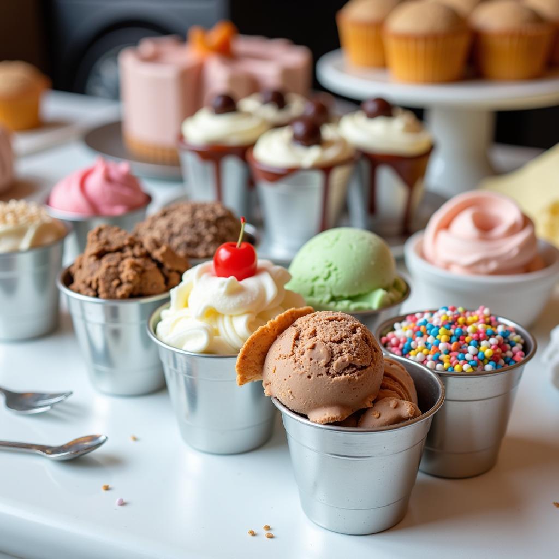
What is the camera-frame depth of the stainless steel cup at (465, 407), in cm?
50.9
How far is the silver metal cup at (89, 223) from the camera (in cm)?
69.0
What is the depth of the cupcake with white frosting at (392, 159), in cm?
76.2
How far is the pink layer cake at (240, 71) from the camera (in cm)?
90.3
